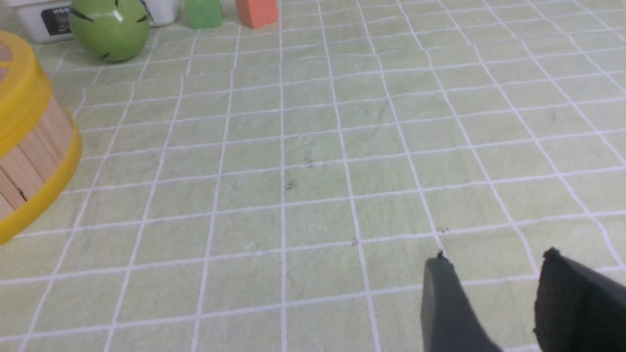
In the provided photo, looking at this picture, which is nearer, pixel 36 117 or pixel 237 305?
pixel 237 305

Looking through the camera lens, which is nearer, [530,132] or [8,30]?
[530,132]

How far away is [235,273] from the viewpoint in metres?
0.273

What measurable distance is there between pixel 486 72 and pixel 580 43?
0.111 m

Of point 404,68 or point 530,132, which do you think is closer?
point 530,132

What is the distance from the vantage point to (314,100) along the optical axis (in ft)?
1.331

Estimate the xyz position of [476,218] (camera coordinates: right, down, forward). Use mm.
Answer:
(100, 22, 288)

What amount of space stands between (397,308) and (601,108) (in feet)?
0.826

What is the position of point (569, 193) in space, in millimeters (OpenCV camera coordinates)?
(164, 6, 296)

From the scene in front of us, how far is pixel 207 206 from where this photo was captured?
318 mm

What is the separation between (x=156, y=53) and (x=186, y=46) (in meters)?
0.033

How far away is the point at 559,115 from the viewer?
0.357 meters

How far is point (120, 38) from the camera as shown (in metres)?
0.467

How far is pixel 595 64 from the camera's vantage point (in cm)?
40.8

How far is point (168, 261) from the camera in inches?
11.18

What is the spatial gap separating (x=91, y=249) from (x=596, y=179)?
344mm

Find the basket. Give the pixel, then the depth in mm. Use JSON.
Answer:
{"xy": [29, 142], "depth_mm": 301}

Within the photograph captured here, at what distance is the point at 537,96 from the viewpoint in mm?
379
